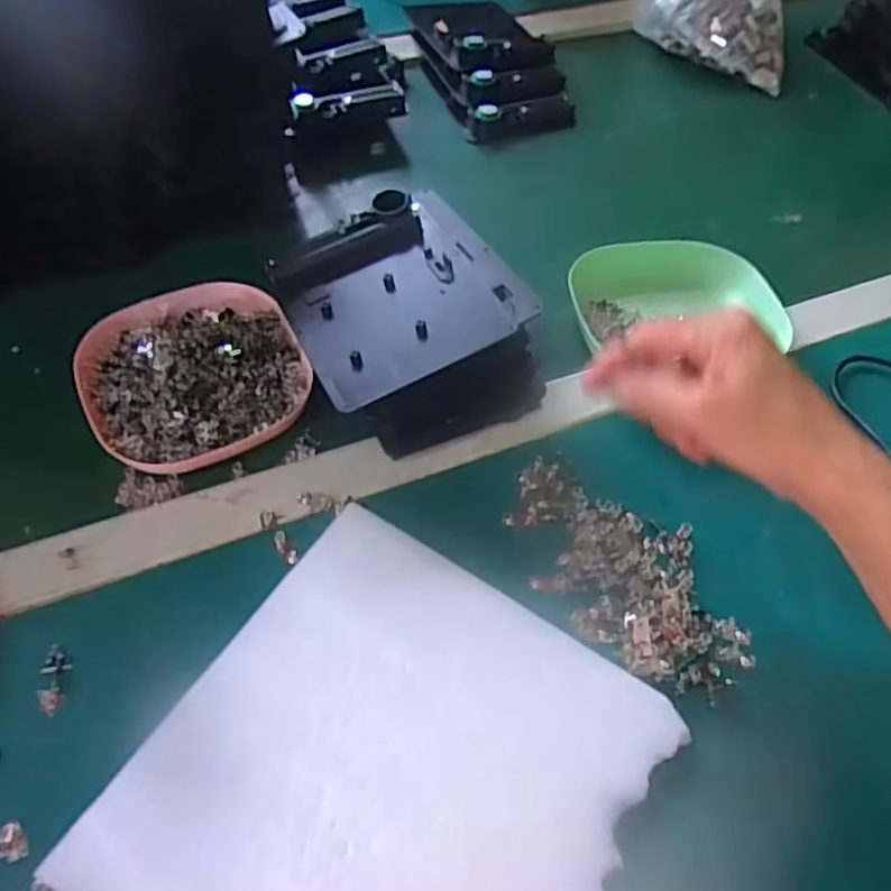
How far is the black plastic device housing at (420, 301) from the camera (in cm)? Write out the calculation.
Endpoints: (322, 387), (524, 282)
True span ~ 13.5 cm
Span in pixels = sqrt((524 - 322)**2 + (387 - 282)**2) = 228 px
Focal length ~ 730 px
Depth = focal length * true span / span in pixels = 730 * 13.5 / 228 = 43.2 cm
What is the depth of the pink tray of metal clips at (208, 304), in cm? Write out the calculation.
Endpoints: (87, 422), (297, 338)
True span ~ 14.6 cm
Span in pixels = sqrt((297 - 87)**2 + (422 - 338)**2) = 226 px
Depth = focal length * true span / span in pixels = 730 * 14.6 / 226 = 47.2 cm
